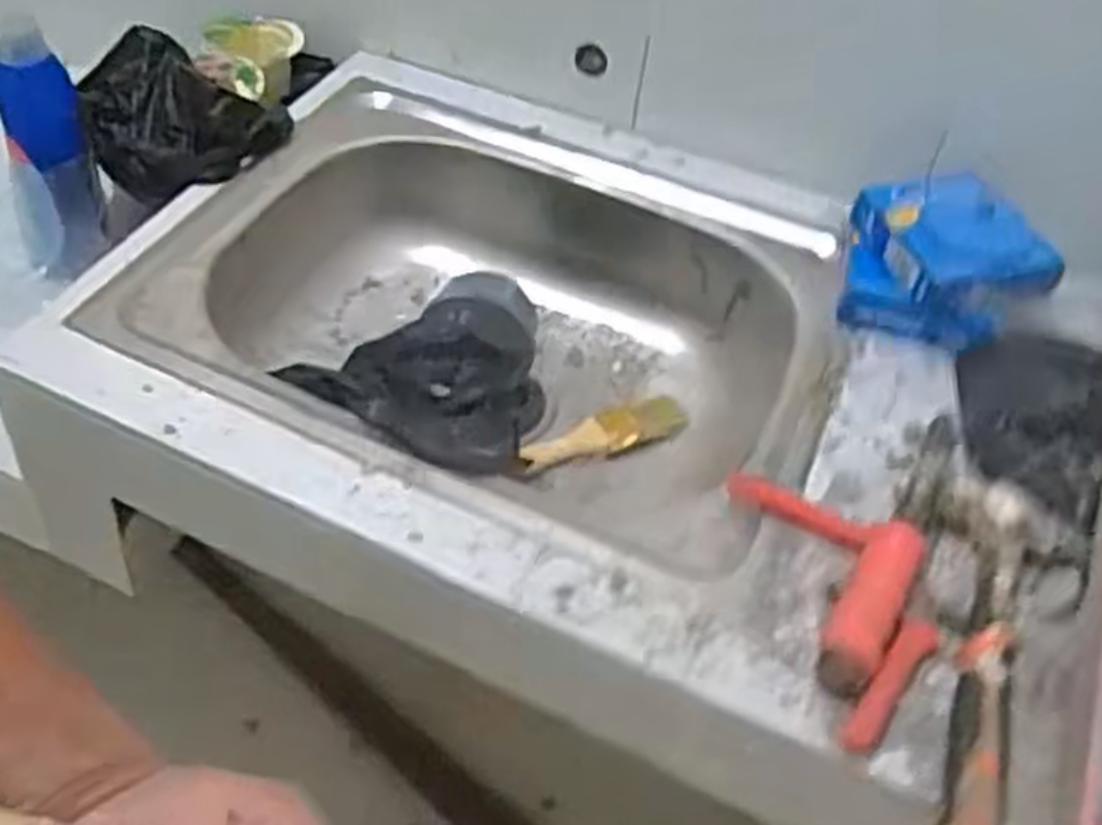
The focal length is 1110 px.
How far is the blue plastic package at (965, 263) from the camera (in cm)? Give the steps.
Edges: (845, 266), (1065, 266)
True size ≈ 16.5 cm
Size in pixels = 1065 - 845 = 220 px
Depth = focal length × true size / size in pixels = 1110 × 16.5 / 220 = 83.2 cm
